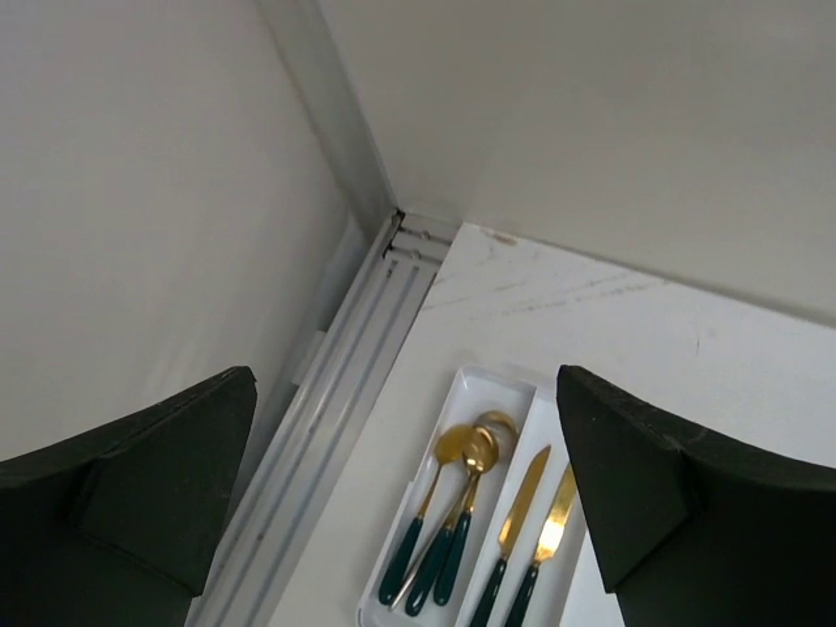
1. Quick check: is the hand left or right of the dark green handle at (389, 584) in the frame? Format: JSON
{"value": "right"}
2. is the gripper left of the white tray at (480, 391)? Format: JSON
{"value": true}
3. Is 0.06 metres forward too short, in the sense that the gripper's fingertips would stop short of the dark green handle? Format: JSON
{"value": false}
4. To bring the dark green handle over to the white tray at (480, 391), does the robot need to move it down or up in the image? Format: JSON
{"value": "up"}
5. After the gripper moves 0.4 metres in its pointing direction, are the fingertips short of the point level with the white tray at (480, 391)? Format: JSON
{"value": false}
